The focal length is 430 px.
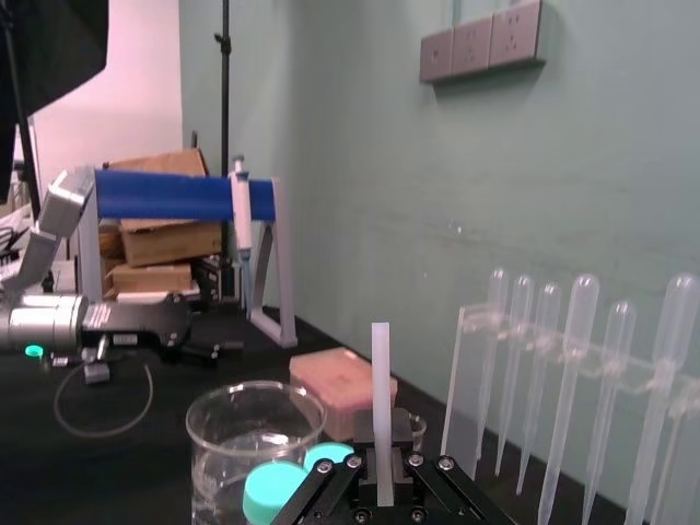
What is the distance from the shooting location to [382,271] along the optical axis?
1074 millimetres

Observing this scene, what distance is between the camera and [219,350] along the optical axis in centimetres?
41.8

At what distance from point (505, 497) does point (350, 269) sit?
825 millimetres

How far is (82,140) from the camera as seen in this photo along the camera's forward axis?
7.365 ft

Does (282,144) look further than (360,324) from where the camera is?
Yes

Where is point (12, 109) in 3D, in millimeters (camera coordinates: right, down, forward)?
(-873, -408, 1091)

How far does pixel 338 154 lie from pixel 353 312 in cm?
43.7

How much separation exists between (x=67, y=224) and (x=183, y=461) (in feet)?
0.800

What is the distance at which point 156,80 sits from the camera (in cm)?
235.1

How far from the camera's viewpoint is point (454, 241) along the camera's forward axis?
877 mm

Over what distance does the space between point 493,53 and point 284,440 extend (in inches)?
27.61

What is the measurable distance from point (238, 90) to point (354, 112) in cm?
83.1

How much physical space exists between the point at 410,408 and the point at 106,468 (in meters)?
0.337

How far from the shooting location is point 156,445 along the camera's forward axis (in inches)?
17.24

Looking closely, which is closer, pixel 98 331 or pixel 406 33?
pixel 98 331

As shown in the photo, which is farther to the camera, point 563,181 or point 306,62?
point 306,62

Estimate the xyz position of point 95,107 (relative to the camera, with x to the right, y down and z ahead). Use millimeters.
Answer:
(-1359, -851, 2243)

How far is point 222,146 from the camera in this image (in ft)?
3.848

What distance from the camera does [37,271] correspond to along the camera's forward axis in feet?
1.191

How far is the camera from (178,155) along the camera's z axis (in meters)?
1.770

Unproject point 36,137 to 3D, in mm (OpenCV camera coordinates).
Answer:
(-1602, -668, 2151)

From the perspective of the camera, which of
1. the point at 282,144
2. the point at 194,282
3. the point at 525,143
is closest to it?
the point at 525,143

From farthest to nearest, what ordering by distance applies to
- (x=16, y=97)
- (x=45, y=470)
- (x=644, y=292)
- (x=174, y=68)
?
(x=174, y=68), (x=16, y=97), (x=644, y=292), (x=45, y=470)
